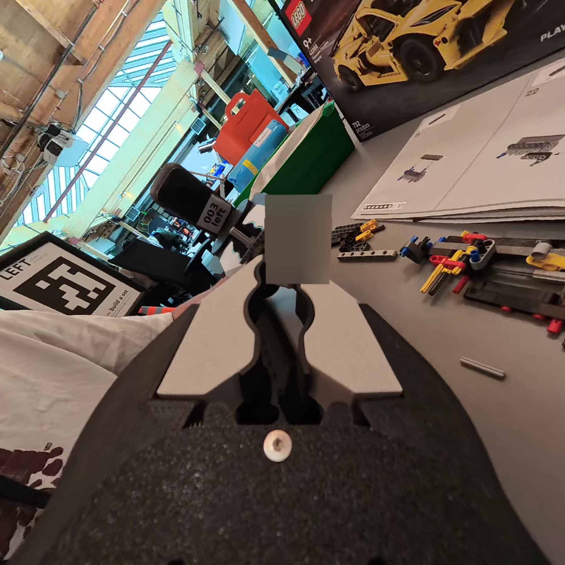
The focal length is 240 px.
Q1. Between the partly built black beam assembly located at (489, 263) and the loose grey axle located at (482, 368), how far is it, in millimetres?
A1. 81

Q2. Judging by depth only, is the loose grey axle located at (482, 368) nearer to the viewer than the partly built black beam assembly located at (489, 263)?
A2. yes

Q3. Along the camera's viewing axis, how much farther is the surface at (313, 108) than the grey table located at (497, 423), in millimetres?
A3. 1375

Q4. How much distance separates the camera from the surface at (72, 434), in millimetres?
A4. 246

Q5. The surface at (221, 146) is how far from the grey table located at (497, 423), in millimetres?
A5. 1658

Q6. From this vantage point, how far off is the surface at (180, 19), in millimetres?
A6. 4715

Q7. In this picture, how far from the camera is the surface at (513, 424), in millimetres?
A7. 133

